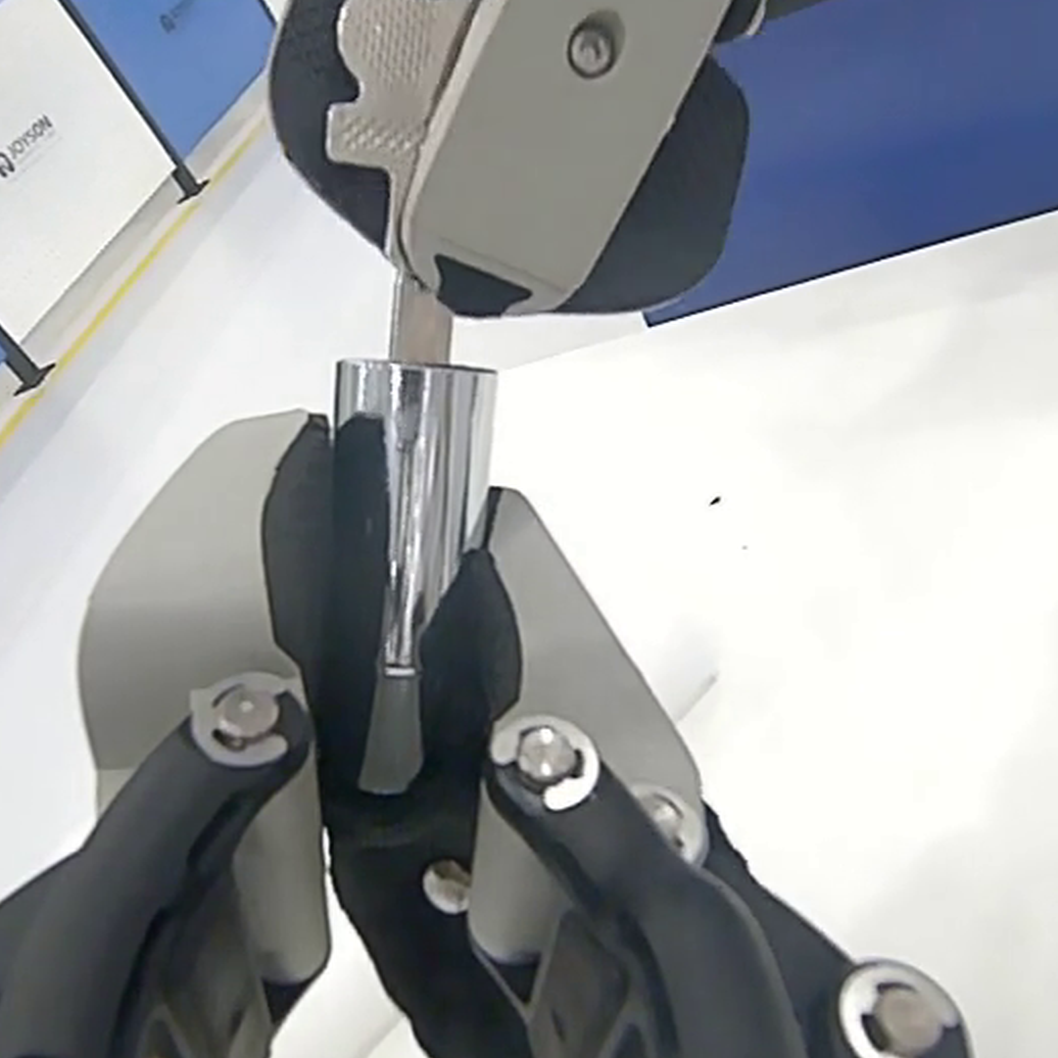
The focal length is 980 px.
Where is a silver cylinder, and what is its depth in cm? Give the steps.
Pixel: (431, 413)
Opposite edges: (389, 794), (416, 364)
Size in the image = sqrt((416 - 389)^2 + (794 - 364)^2) = 431 px
True size: about 4.7 cm
Depth = focal length * true size / size in the image = 980 * 4.7 / 431 = 10.7 cm
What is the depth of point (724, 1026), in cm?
6.7
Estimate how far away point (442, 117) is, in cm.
9.8
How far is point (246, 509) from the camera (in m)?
0.10
